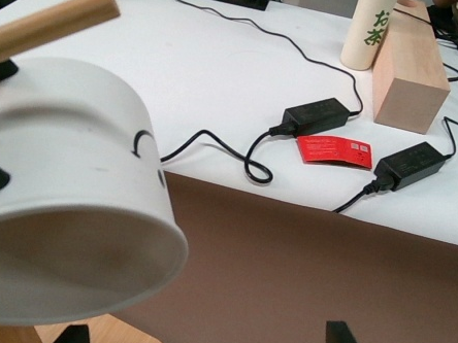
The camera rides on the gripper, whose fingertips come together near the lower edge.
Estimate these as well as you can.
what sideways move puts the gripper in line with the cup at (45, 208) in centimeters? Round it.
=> 5 centimetres left.
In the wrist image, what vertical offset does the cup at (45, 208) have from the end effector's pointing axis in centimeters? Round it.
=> 6 centimetres up.
